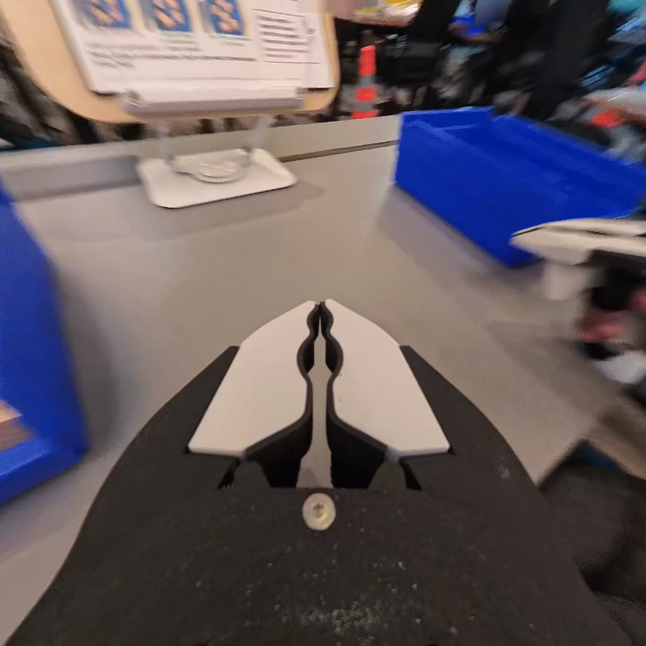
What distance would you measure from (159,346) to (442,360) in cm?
27.1

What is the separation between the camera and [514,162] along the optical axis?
478 millimetres

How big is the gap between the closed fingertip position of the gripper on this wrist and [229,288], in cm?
19.5

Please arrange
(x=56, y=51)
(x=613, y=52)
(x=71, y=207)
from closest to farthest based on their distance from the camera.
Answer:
(x=56, y=51), (x=71, y=207), (x=613, y=52)

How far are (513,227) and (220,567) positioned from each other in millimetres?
418

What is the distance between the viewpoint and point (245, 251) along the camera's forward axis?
1.144 ft

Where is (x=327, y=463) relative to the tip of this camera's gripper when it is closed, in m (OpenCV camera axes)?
(0.005, 0.114, 0.059)

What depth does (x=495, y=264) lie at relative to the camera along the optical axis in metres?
0.371

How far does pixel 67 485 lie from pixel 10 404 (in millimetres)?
93

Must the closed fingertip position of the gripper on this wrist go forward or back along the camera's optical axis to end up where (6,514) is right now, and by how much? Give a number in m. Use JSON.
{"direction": "forward", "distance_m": 0.028}

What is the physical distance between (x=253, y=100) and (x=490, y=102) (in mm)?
4093

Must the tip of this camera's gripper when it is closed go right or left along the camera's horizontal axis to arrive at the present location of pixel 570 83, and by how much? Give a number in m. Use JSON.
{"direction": "right", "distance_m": 1.323}

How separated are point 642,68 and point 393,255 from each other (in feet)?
18.017

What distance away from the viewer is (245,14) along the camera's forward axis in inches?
12.20

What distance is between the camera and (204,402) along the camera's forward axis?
0.074 metres

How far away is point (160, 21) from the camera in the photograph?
0.913 feet

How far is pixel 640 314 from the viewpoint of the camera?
217 mm

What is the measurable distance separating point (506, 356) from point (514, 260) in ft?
0.507

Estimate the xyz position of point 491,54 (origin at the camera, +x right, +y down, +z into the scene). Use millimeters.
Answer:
(1648, -2621, 2647)

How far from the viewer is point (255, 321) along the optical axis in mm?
280

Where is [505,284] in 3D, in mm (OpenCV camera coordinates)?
(233, -49, 346)

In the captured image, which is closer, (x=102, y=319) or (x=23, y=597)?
(x=23, y=597)

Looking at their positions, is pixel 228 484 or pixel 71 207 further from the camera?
pixel 71 207

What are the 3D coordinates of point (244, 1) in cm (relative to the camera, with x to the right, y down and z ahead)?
(-8.8, -36.3, 30.6)

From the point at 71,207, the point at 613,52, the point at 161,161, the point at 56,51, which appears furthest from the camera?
the point at 613,52

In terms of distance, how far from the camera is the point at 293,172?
499mm

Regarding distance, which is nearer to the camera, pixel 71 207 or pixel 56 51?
pixel 56 51
